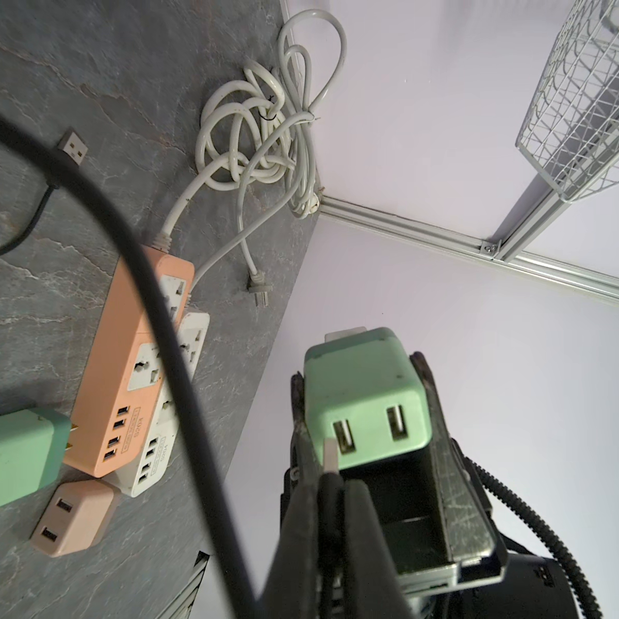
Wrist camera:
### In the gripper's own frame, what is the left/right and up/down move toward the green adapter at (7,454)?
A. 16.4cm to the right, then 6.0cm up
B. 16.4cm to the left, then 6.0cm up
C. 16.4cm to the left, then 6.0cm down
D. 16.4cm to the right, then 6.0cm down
C.

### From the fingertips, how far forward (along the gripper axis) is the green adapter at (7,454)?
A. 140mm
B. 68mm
B.

